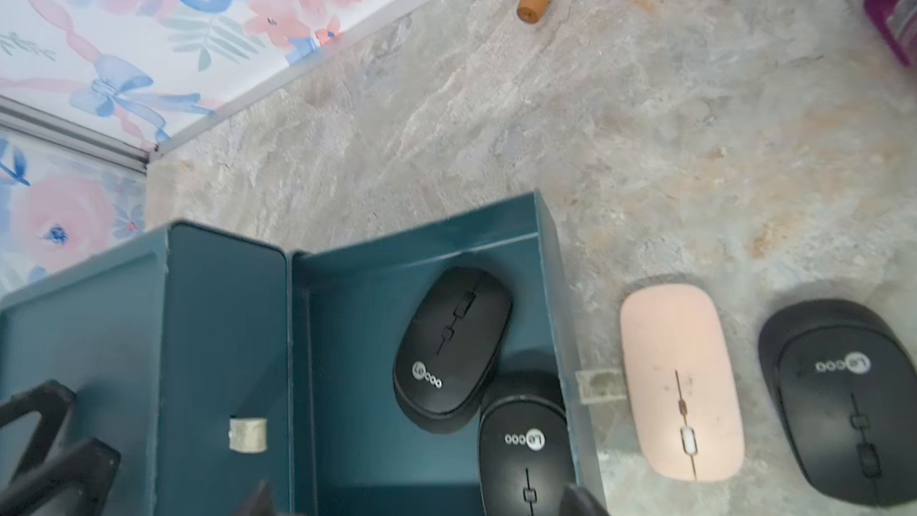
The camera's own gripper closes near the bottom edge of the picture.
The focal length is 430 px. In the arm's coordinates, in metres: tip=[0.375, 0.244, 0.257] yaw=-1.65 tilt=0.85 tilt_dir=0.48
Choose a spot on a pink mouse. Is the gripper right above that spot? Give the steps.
Pink mouse: at (680, 382)
Going straight down, the gripper lands at: (608, 420)
Gap right in the picture: about 0.047 m
Gap up in the picture: about 0.025 m
Picture right, in the arm's axes = (cos(yaw), sin(yaw)) = (cos(-1.65), sin(-1.65)) = (-0.079, -0.997)
Picture up, in the arm's axes = (-sin(yaw), cos(yaw)) = (0.997, -0.079)
Move = gap right * picture right + gap up * picture up = 0.047 * (-0.079, -0.997) + 0.025 * (0.997, -0.079) = (0.021, -0.049) m
Target = tip + move = (0.375, 0.244) + (0.021, -0.049) = (0.396, 0.195) m
Length of the move = sqrt(0.021^2 + (-0.049)^2) = 0.053 m
Lined up (within 0.02 m)? 0.053 >= 0.02, so no
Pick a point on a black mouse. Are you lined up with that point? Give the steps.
Black mouse: at (849, 401)
Going straight down, the gripper lands at: (608, 420)
Gap right in the picture: about 0.121 m
Gap up in the picture: about 0.017 m
Picture right, in the arm's axes = (cos(yaw), sin(yaw)) = (cos(-1.65), sin(-1.65)) = (-0.079, -0.997)
Picture up, in the arm's axes = (-sin(yaw), cos(yaw)) = (0.997, -0.079)
Move = gap right * picture right + gap up * picture up = 0.121 * (-0.079, -0.997) + 0.017 * (0.997, -0.079) = (0.007, -0.122) m
Target = tip + move = (0.375, 0.244) + (0.007, -0.122) = (0.382, 0.122) m
Length of the move = sqrt(0.007^2 + (-0.122)^2) = 0.122 m
Lined up (within 0.02 m)? 0.122 >= 0.02, so no
